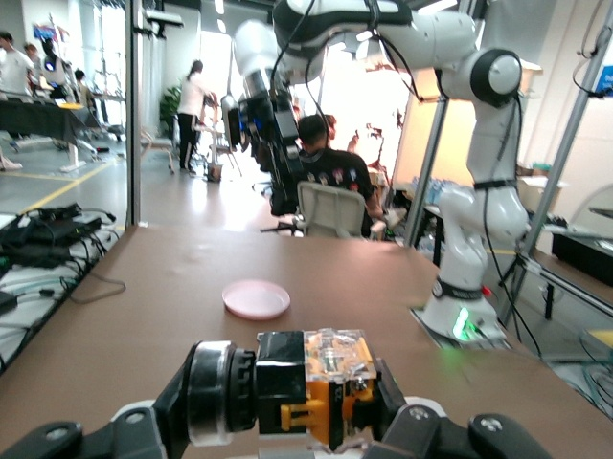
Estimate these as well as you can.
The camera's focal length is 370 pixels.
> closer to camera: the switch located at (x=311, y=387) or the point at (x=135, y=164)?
switch located at (x=311, y=387)
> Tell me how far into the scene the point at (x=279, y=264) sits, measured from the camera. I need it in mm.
1312
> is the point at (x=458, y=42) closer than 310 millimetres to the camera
nope
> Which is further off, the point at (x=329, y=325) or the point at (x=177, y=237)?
point at (x=177, y=237)
